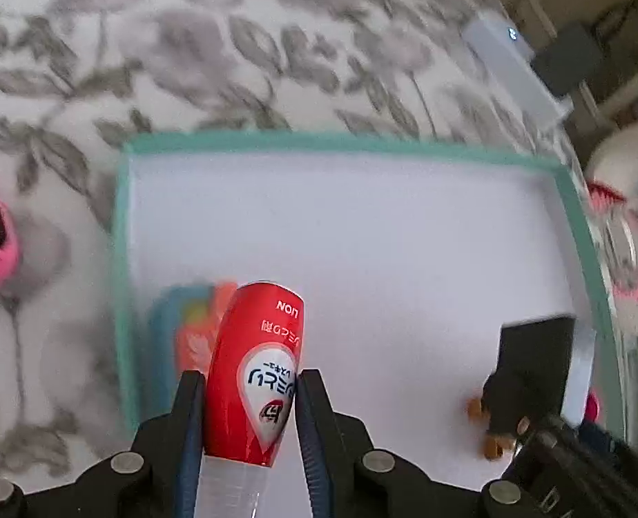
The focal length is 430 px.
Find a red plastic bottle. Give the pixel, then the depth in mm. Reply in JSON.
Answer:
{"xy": [255, 365], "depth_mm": 106}

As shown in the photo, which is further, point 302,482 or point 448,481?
point 448,481

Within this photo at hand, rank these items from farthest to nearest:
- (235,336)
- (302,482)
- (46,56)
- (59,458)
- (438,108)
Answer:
(438,108)
(46,56)
(302,482)
(59,458)
(235,336)

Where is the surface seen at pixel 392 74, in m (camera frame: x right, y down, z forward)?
(0.056, -0.131, 0.281)

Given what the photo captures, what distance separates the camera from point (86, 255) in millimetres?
176

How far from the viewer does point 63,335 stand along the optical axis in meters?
0.16

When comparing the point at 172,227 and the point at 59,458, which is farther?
the point at 172,227

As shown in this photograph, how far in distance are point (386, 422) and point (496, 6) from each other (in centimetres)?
44.8

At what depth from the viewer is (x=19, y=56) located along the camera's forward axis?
192mm

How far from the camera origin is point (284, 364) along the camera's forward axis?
11.0 cm

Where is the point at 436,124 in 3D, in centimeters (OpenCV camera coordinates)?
(8.4, -9.3, 27.9)

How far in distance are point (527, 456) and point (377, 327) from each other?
121 mm

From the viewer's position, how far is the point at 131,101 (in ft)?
0.68

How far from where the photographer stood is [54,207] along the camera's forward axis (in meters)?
0.18

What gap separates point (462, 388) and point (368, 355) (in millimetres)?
61

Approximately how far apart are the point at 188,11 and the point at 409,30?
176 millimetres

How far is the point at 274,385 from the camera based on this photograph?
0.11m

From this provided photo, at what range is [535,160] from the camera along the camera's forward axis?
264 millimetres

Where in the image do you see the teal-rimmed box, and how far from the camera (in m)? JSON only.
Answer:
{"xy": [566, 187], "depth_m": 0.275}
